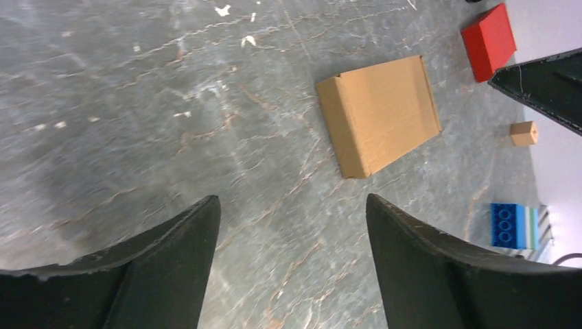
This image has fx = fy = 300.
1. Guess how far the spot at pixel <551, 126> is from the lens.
The spot at pixel <551, 126> sits about 22.1 inches away.
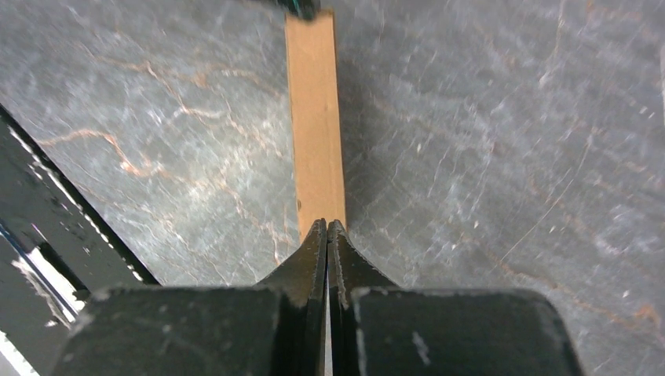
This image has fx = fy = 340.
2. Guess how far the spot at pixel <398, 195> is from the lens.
The spot at pixel <398, 195> sits about 10.3 inches away.
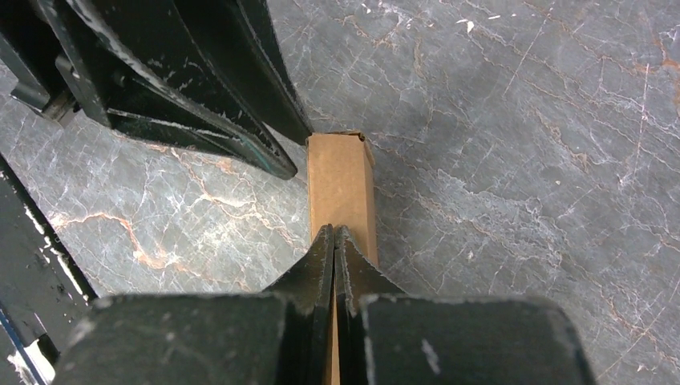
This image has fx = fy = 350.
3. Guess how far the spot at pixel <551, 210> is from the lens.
The spot at pixel <551, 210> sits about 8.8 inches away.
